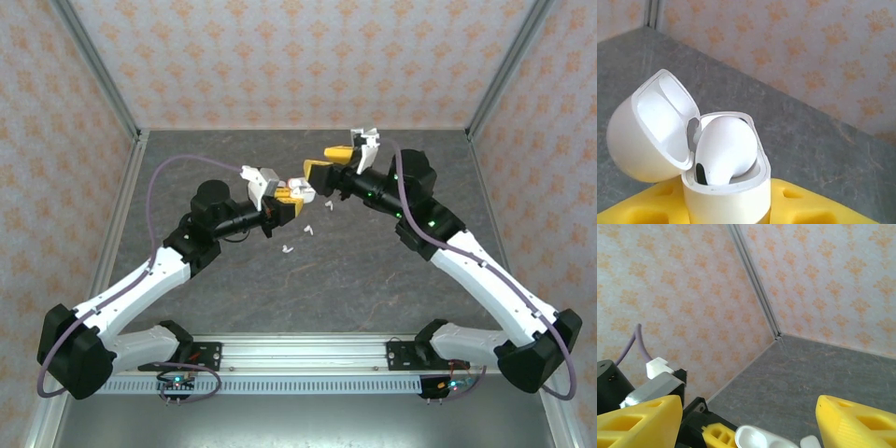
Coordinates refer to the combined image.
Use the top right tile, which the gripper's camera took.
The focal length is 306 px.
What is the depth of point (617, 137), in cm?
6.2
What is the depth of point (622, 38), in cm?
75.1
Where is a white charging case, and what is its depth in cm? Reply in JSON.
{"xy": [727, 214], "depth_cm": 6.2}
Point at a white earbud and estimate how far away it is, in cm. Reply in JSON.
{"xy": [728, 156], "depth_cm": 6.8}
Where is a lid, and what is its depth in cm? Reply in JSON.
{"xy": [653, 136], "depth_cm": 6.1}
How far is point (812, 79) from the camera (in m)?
0.73
